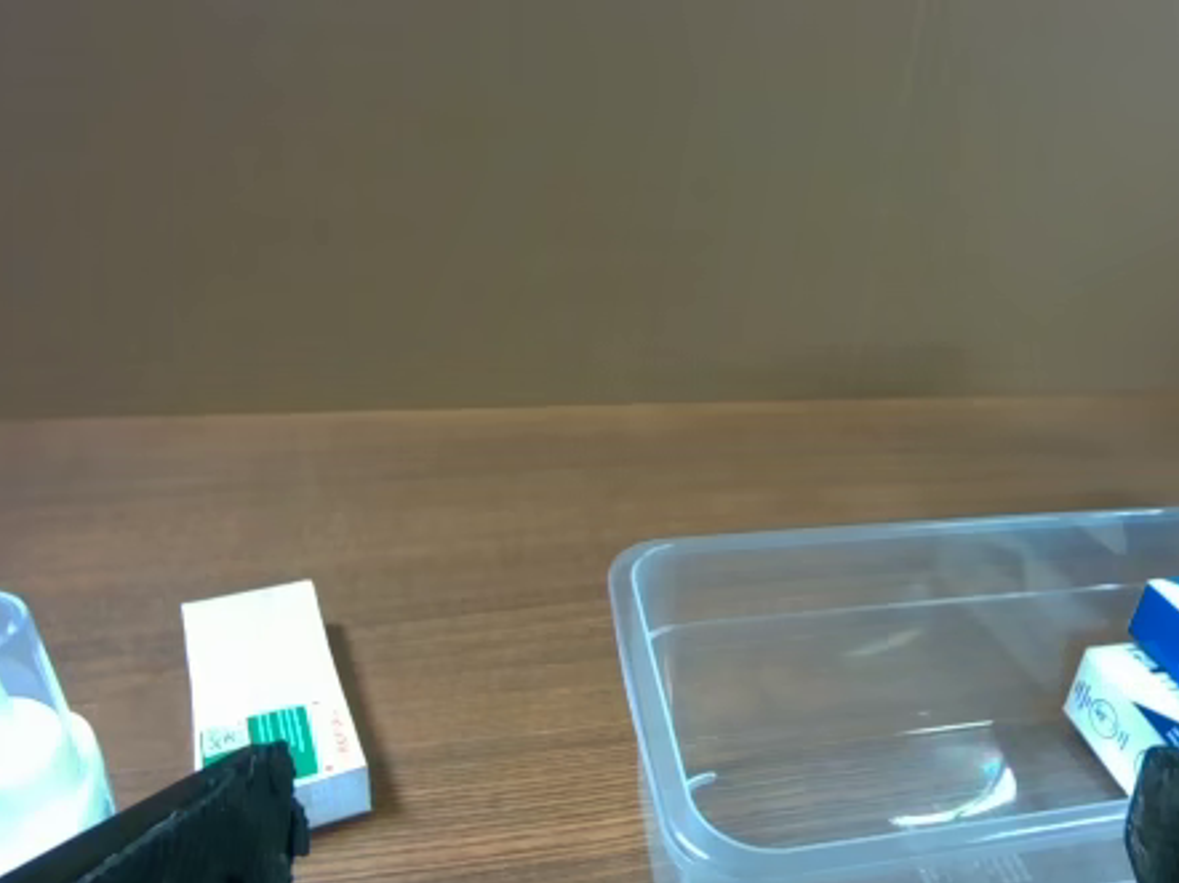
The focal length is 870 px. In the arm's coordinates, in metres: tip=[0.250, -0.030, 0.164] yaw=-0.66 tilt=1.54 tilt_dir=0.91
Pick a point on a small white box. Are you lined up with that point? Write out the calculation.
Small white box: pixel (265, 670)
Going straight down, the gripper lands: below the image
Gap right in the image ≈ -0.159 m
Gap up in the image ≈ 0.182 m
Image right, in the arm's axes = (cos(yaw), sin(yaw)) = (cos(-0.66), sin(-0.66)) = (0.790, -0.613)
Image up, in the arm's axes = (-sin(yaw), cos(yaw)) = (0.613, 0.790)
Move = gap right * image right + gap up * image up = -0.159 * (0.790, -0.613) + 0.182 * (0.613, 0.790) = (-0.014, 0.241) m
Goal = tip + move = (0.250, -0.030) + (-0.014, 0.241) = (0.236, 0.211) m
Length of the move = sqrt((-0.014)^2 + 0.241^2) = 0.241 m
Lined up (within 0.02 m)? 0.241 >= 0.02, so no
